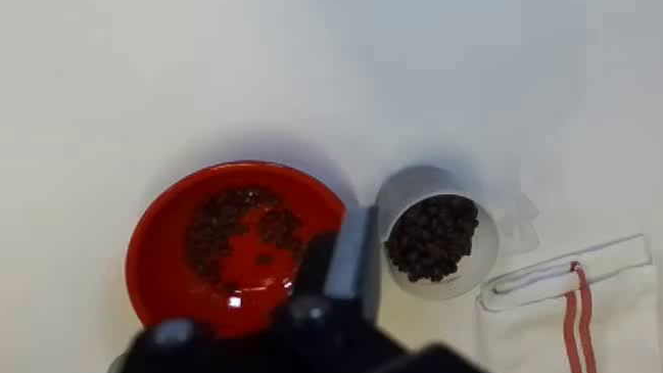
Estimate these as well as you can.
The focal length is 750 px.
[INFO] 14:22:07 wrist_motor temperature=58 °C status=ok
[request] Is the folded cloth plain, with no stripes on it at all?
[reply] No, it's striped.
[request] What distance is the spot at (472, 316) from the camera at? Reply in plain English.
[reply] The range from the camera to the spot at (472, 316) is 64.6 cm.
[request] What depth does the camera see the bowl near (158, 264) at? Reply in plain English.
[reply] From the viewpoint of this photo, the bowl near (158, 264) is 58.8 cm away.
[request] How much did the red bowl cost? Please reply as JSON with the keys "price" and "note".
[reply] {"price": null, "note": "The photo can't show what the bowl cost."}
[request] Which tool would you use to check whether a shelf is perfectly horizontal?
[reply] A spirit level.
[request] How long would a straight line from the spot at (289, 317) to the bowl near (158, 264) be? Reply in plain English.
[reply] The real-world distance between the spot at (289, 317) and the bowl near (158, 264) is approximately 48.7 cm.
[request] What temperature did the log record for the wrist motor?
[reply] 58 °C
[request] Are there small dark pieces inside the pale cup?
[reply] Yes, there are.
